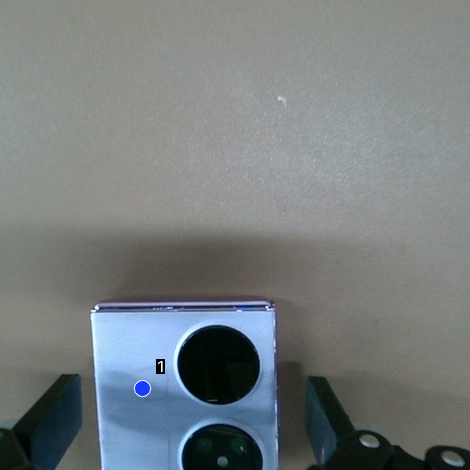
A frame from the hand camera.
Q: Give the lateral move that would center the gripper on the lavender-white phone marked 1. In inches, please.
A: left 0.8
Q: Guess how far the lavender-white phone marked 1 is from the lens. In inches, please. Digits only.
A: 5.9
